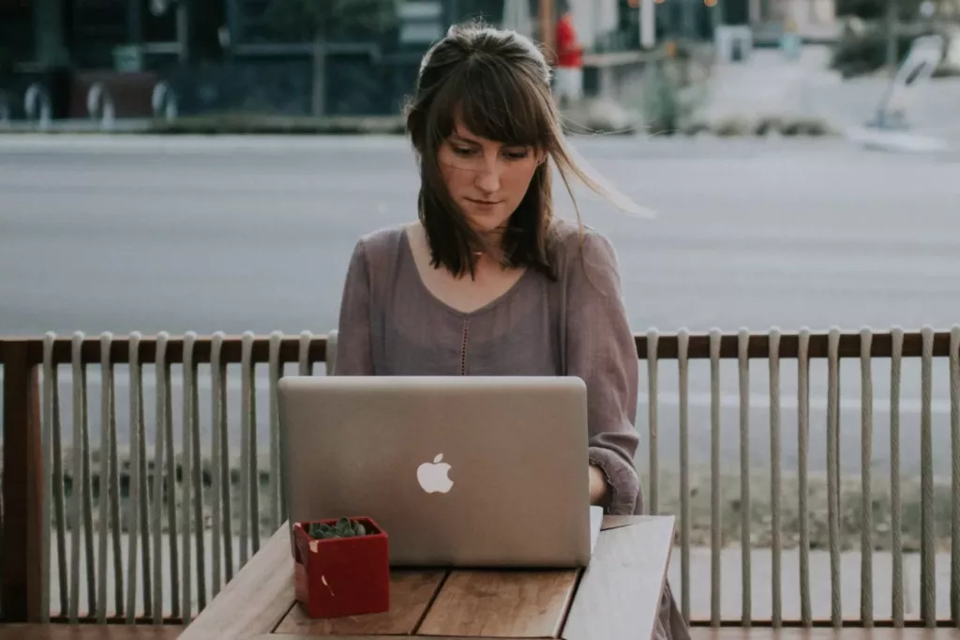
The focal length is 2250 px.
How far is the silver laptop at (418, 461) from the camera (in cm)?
238.8
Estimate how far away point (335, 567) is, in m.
2.33
